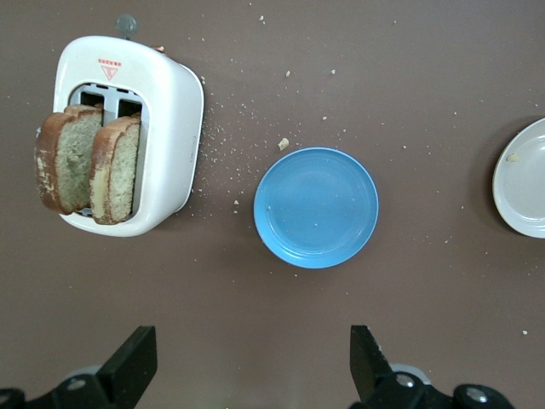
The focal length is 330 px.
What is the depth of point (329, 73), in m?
0.497
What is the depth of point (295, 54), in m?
0.491
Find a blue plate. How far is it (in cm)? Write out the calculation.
Position in the image: (315, 207)
Edges: (253, 208), (378, 208)
Size in pixels = 378 - 253 = 125 px
Actual size ~ 20.0 cm
Distance = focal length * actual size / size in pixels = 330 * 20.0 / 125 = 52.8 cm
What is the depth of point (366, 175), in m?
0.510
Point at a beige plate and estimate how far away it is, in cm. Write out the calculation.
Position in the image: (524, 179)
Edges: (518, 133), (518, 231)
Size in pixels = 231 - 133 = 98 px
Actual size ~ 15.8 cm
Distance = focal length * actual size / size in pixels = 330 * 15.8 / 98 = 53.2 cm
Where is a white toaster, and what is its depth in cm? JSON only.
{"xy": [174, 102], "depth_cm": 37.3}
